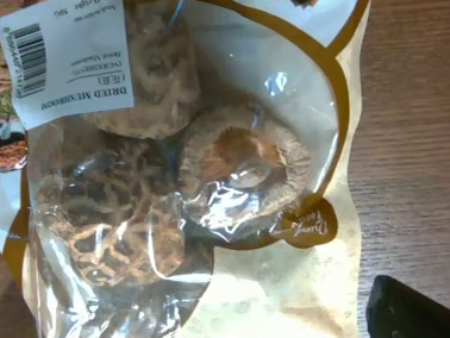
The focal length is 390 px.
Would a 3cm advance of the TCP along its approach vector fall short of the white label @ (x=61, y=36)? Yep.
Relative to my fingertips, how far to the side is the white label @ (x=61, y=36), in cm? Left by 3.8cm.
